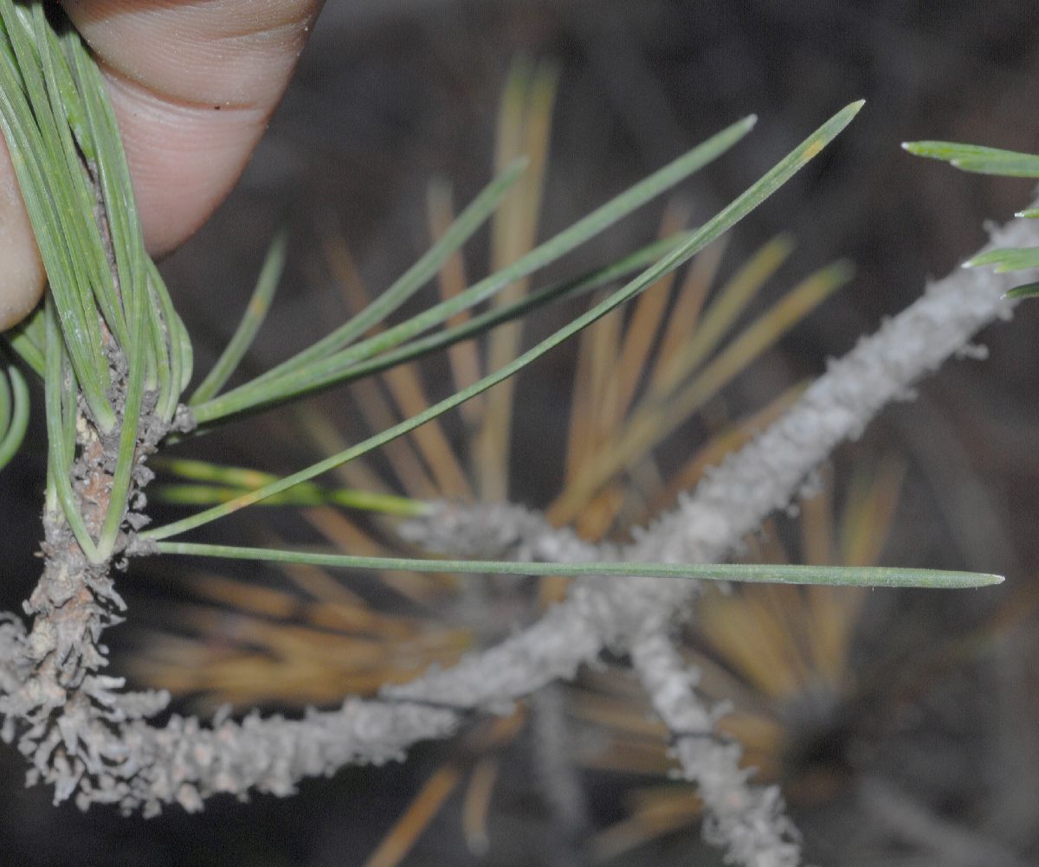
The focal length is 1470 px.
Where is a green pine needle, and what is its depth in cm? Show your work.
Location: (609, 567)
Edge pixels: (161, 549), (997, 580)
Size in the image = √((997 − 161)² + (580 − 549)²) = 837 px
Physical size ≈ 5.3 cm
Depth = focal length × physical size ÷ size in the image = 1470 × 5.3 ÷ 837 = 9.3 cm
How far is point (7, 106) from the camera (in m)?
0.099
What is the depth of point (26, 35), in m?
0.102
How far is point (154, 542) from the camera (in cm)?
10.6
